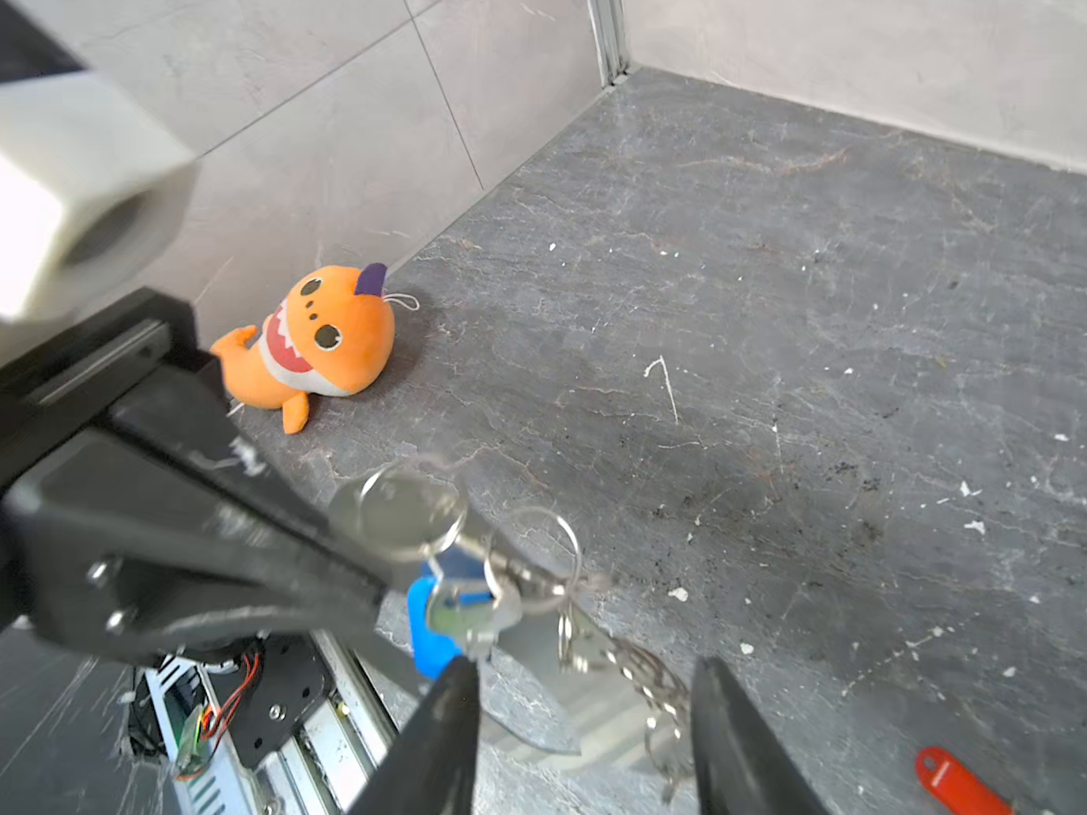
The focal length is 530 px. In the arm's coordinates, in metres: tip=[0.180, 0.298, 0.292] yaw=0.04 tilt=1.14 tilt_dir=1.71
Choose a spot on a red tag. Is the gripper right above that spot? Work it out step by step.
Red tag: at (969, 798)
Spot straight below the gripper: (687, 777)
Offset right in the picture ≈ 0.146 m
Offset up in the picture ≈ -0.012 m
Picture right, in the arm's axes = (cos(yaw), sin(yaw)) = (cos(0.04), sin(0.04)) = (0.999, 0.040)
Picture up, in the arm's axes = (-sin(yaw), cos(yaw)) = (-0.040, 0.999)
Move = offset right × picture right + offset up × picture up = 0.146 × (0.999, 0.040) + (-0.012) × (-0.040, 0.999) = (0.146, -0.006) m
Goal = tip + move = (0.180, 0.298) + (0.146, -0.006) = (0.326, 0.292) m
Length of the move = √(0.146² + (-0.006)²) = 0.146 m
Lined up (within 0.02 m)? 0.146 ≥ 0.02, so no
